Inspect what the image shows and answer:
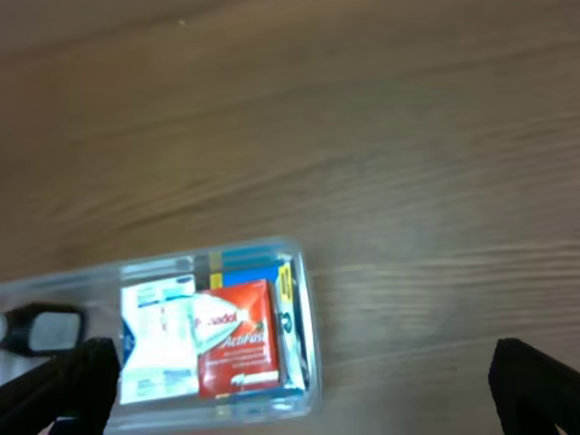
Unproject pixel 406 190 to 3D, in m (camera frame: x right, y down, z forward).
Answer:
(0.119, -0.028, 0.397)

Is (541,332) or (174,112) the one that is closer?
(541,332)

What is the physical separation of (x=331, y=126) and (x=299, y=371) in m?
0.26

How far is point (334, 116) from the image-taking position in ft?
1.44

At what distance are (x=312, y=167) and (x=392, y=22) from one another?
0.20 meters

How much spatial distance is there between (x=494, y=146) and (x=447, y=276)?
5.52 inches

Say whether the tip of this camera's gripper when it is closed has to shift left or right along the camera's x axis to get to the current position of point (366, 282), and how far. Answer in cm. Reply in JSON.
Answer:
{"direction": "right", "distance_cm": 7.3}

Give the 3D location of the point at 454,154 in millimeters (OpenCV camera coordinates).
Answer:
(168, -65, 395)

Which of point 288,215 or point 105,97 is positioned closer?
point 288,215

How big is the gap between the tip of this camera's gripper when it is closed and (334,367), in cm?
29.6

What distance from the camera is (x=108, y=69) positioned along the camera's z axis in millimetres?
543

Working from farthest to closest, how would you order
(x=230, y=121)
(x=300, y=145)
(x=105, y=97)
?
(x=105, y=97), (x=230, y=121), (x=300, y=145)

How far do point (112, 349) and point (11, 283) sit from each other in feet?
1.61

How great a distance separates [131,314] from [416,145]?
13.20 inches

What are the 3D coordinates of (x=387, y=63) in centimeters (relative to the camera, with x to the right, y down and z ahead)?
(11.1, -17.5, 44.2)

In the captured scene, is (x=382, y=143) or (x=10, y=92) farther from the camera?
(x=10, y=92)

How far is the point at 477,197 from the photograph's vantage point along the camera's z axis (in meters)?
0.38

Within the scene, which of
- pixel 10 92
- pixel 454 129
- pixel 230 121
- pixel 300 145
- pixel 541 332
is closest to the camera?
pixel 541 332

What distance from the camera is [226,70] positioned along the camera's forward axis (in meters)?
0.49

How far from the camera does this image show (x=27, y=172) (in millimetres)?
527

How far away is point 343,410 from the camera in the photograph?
0.36 m

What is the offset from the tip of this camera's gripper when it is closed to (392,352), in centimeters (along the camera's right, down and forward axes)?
(9.2, 9.0, 26.4)

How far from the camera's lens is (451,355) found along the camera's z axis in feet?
1.14

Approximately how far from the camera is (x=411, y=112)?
41.8cm

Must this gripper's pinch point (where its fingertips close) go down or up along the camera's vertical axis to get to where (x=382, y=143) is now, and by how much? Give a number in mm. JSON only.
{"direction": "up", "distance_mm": 114}

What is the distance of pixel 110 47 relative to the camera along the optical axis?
554mm

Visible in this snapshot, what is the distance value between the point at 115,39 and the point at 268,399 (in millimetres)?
516
